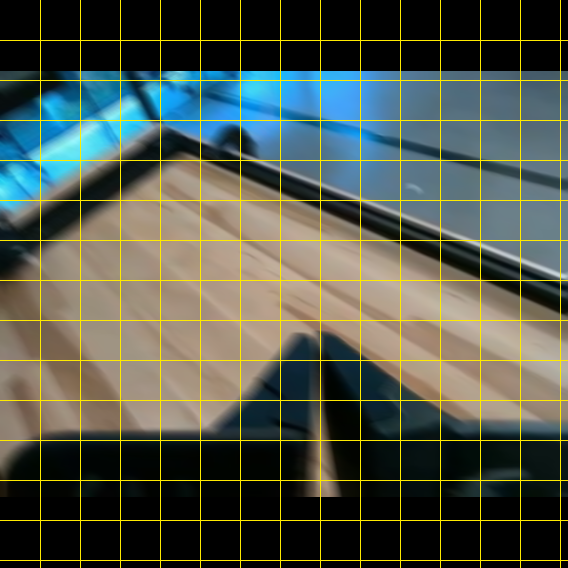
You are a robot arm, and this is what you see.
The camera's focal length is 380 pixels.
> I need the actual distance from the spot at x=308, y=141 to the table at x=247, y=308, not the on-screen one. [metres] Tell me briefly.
Somewhere around 2.25 metres.
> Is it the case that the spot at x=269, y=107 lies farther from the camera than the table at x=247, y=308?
Yes
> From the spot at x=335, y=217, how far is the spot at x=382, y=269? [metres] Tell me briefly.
Straight line: 0.11 metres.
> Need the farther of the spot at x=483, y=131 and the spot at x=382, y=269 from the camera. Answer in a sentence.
I think the spot at x=483, y=131.
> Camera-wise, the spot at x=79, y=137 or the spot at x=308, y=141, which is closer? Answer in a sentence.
I'd say the spot at x=308, y=141.
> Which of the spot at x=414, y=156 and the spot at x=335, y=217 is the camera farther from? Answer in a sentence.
The spot at x=414, y=156 sits farther back.
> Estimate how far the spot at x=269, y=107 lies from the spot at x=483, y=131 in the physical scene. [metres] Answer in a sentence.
The distance is about 1.51 metres.
